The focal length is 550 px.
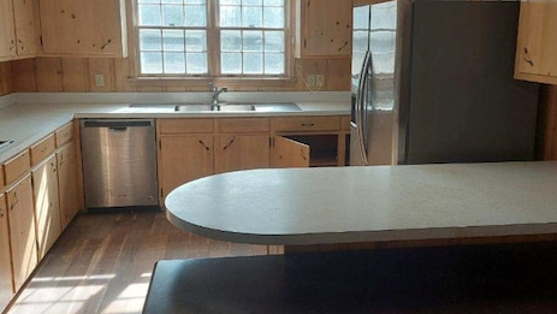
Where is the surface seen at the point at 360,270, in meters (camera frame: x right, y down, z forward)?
(0.24, 0.34, 1.64)

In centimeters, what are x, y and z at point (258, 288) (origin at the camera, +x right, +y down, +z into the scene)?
(-6, 36, 152)

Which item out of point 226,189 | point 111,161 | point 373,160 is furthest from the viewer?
point 111,161

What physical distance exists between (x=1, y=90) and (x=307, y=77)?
249 centimetres

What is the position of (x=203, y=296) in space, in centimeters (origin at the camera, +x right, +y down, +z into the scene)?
(-20, 37, 148)

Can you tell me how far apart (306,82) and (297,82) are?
3.0 inches

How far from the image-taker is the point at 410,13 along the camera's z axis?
2.27 meters

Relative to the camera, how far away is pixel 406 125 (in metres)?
2.36

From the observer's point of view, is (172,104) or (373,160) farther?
(172,104)

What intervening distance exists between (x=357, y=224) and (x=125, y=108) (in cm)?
331

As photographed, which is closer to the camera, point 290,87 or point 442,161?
point 442,161

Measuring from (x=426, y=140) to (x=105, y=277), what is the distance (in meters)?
2.04

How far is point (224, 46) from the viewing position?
15.9ft

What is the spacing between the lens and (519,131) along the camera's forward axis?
238 centimetres

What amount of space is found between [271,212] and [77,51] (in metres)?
3.39

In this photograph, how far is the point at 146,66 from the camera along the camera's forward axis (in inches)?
189

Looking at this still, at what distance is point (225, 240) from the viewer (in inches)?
57.8

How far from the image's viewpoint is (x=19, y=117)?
3.97 meters

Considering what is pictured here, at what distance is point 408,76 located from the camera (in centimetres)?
233

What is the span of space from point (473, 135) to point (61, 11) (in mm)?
3387

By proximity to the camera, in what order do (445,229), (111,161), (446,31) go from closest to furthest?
(445,229) < (446,31) < (111,161)

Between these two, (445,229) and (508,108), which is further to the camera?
(508,108)

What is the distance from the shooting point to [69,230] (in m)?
4.04
